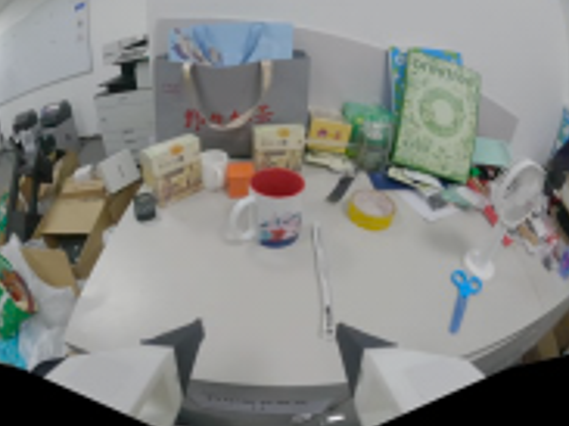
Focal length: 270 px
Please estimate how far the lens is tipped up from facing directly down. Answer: 51°
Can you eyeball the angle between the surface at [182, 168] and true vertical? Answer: 0°
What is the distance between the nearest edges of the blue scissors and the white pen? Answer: 17.0 cm
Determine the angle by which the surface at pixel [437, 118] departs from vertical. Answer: 23°
